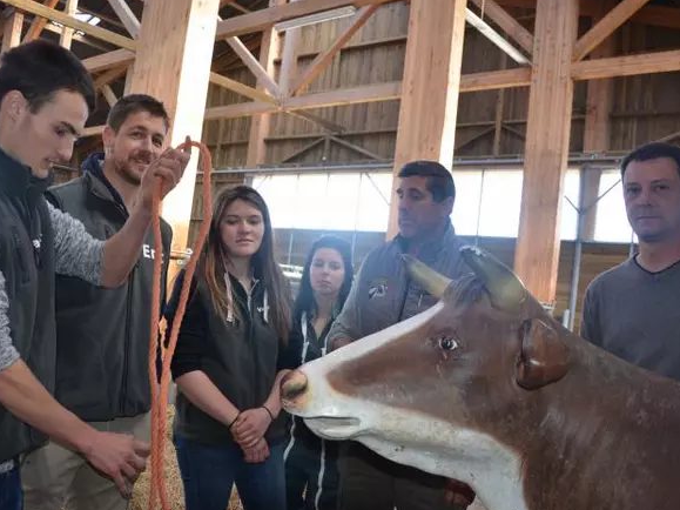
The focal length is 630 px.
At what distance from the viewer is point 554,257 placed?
16.1ft

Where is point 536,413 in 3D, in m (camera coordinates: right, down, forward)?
(0.41, 0.33, 1.36)

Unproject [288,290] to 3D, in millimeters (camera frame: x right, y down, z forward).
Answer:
(-188, 130, 2281)

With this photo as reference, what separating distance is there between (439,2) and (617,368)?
293 cm

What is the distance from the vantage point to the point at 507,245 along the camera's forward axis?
12.5 m

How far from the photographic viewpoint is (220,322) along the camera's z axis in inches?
79.5

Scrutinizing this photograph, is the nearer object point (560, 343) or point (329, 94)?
point (560, 343)

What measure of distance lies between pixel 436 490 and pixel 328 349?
0.61m

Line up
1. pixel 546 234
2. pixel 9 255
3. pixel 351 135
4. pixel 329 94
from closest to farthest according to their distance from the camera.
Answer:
pixel 9 255
pixel 546 234
pixel 329 94
pixel 351 135

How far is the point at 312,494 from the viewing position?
2.62 metres

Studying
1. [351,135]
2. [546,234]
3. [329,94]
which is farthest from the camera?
[351,135]

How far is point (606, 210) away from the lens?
454 inches

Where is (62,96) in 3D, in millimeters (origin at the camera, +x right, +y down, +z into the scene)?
(-595, -339, 1323)

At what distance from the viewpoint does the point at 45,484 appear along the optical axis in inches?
67.5

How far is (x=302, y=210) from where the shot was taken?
50.6ft

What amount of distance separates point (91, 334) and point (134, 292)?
206mm

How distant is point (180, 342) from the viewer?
2031 mm

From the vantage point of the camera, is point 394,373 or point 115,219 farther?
point 115,219

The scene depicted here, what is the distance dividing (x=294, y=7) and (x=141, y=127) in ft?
14.9

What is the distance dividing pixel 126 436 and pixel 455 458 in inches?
27.8

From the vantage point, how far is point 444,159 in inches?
138

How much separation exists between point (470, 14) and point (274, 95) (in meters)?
3.67
